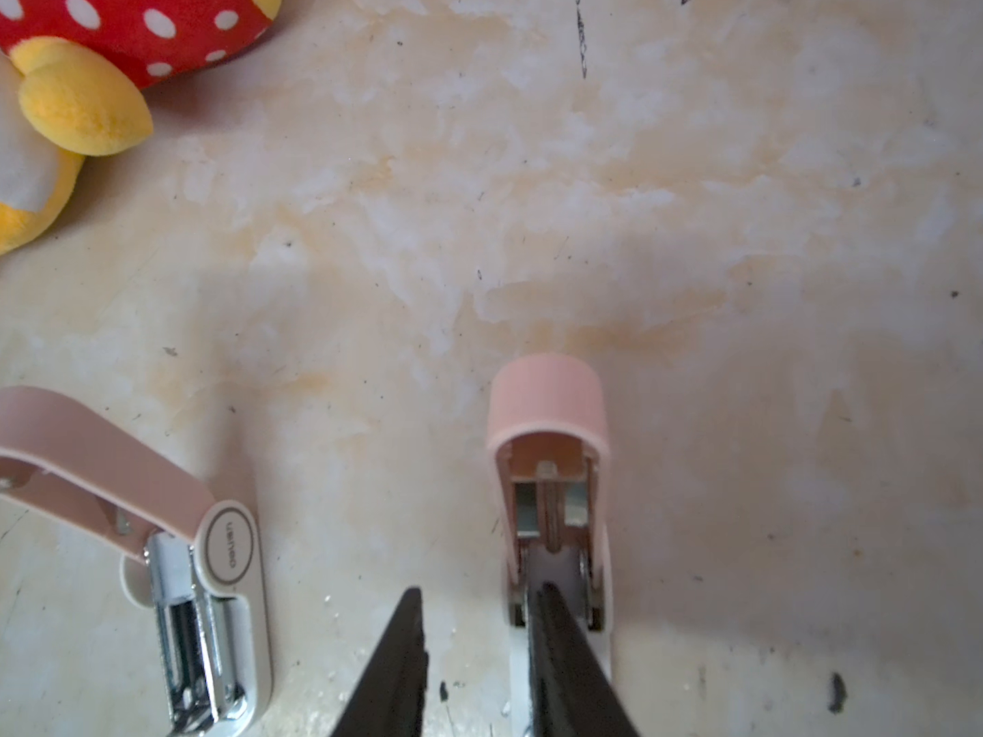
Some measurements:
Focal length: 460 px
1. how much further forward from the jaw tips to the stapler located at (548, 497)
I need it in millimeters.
14 millimeters.
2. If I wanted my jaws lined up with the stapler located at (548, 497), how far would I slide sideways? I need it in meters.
Right: 0.017 meters.
